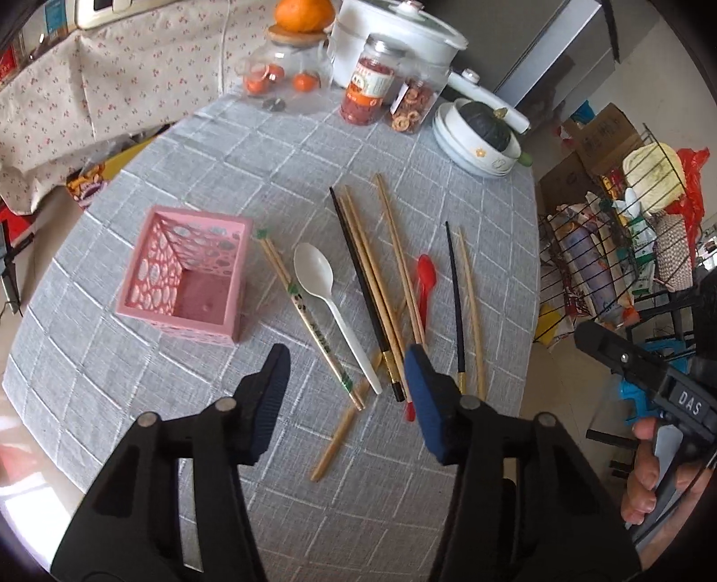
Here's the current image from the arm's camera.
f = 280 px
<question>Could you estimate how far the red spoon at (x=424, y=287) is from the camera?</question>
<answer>29.8 centimeters</answer>
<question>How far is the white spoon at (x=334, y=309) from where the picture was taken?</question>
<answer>25.3 centimeters</answer>
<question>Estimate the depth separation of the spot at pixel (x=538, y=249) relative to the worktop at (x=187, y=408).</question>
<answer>21.4 centimeters</answer>
